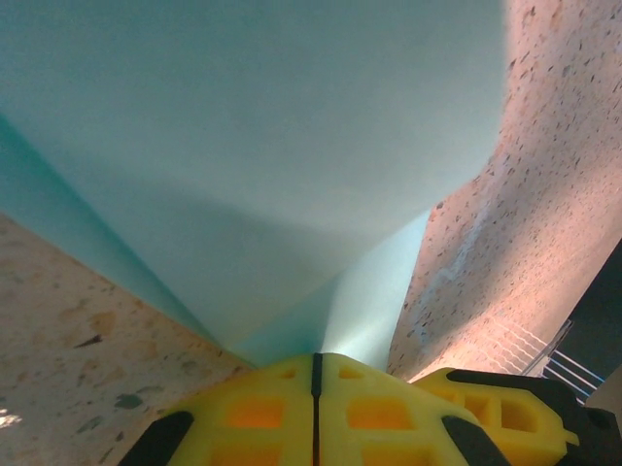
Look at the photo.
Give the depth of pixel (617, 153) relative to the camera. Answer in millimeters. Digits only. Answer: 213
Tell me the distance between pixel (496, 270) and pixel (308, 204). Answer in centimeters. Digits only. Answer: 13.0
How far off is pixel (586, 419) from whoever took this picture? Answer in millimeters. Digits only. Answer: 113
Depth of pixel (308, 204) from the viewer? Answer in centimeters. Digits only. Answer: 6.6
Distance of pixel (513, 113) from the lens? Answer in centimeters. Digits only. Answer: 10.2
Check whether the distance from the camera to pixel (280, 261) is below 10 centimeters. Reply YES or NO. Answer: YES
